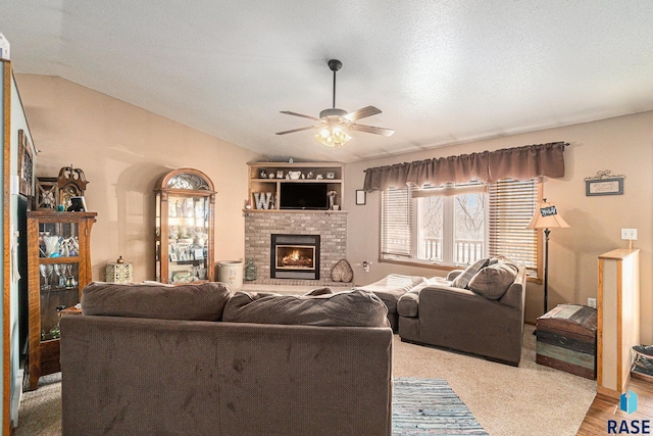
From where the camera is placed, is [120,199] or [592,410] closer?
[592,410]

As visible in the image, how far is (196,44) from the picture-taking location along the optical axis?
3.05 m

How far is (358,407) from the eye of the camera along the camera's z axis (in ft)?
5.16

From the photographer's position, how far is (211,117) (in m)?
4.98

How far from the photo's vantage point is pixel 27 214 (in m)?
2.74

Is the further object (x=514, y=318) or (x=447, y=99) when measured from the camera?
(x=447, y=99)

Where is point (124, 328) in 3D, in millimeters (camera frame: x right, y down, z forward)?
(-985, 539, 1651)

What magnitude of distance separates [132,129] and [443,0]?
4.53m

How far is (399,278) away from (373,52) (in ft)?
9.85

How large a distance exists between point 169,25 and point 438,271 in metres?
4.52

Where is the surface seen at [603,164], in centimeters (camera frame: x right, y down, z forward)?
(300, -57, 365)

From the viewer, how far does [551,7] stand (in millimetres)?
2117

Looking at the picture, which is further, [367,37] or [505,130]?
[505,130]

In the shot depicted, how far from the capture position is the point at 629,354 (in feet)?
9.09

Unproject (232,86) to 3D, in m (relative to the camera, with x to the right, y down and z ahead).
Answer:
(-1.07, -1.49, 3.83)

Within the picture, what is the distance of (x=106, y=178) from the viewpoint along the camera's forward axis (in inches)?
184

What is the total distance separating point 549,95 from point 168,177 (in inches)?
190

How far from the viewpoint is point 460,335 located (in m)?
3.25

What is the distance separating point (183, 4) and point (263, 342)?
2.51m

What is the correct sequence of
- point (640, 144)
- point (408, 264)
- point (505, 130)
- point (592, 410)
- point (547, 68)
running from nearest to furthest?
point (592, 410), point (547, 68), point (640, 144), point (505, 130), point (408, 264)

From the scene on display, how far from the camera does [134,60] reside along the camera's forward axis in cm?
358

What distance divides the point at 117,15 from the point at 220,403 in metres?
3.10

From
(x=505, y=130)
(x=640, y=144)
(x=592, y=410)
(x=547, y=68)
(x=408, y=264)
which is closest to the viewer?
(x=592, y=410)
